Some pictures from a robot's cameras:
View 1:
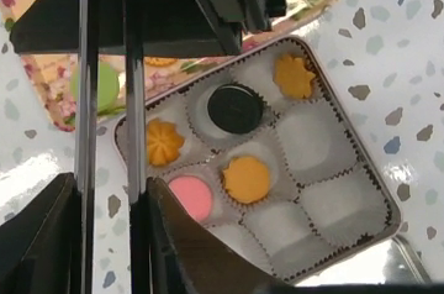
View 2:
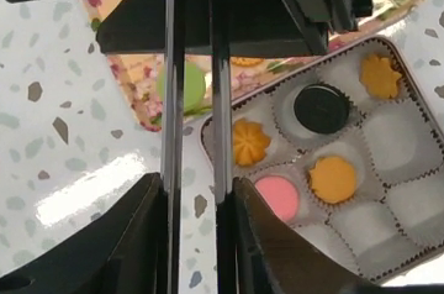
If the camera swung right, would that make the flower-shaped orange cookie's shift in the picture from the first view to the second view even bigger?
no
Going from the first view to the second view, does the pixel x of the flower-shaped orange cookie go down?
no
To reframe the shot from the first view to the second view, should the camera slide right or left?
left
